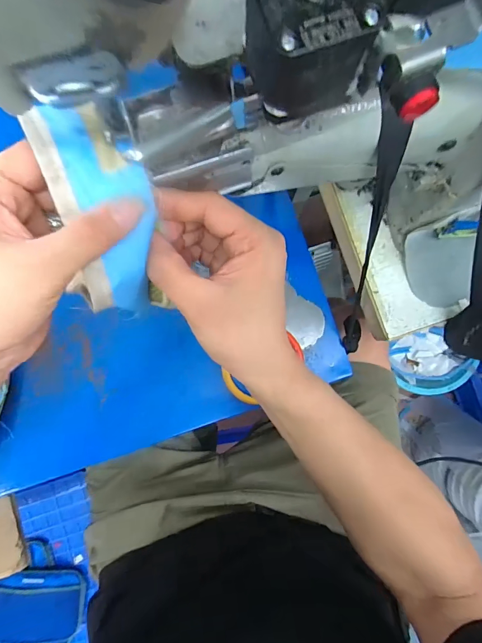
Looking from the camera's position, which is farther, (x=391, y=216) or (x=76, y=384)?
(x=76, y=384)

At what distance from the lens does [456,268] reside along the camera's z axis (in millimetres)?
391

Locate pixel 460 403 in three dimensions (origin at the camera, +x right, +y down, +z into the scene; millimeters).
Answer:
(661, 247, 1069)

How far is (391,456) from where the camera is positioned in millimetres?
266

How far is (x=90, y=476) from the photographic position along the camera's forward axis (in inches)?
19.86

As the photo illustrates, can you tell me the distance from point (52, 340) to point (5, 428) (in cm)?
12.2

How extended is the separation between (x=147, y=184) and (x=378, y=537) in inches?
11.44

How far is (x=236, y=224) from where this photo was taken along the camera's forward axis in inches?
8.58

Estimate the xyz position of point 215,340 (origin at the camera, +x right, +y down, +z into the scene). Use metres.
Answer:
(-0.016, 0.012, 0.223)

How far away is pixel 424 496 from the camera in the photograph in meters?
0.267

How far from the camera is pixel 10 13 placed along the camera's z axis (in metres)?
0.105

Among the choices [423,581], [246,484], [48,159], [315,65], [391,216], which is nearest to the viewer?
[315,65]

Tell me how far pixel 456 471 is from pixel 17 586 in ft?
3.413

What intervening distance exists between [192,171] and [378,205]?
0.154 meters

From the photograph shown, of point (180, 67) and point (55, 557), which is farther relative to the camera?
point (55, 557)

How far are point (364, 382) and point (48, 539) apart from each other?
0.733m

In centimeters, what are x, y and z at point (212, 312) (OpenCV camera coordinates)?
(-1.7, -0.5, 21.7)

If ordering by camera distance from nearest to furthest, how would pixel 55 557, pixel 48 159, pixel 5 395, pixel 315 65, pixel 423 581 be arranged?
pixel 315 65 → pixel 48 159 → pixel 423 581 → pixel 5 395 → pixel 55 557

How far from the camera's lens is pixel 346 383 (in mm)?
528

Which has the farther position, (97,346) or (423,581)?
(97,346)

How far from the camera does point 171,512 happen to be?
17.29 inches

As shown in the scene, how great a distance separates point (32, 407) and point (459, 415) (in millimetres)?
1036

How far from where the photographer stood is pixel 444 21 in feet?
0.456
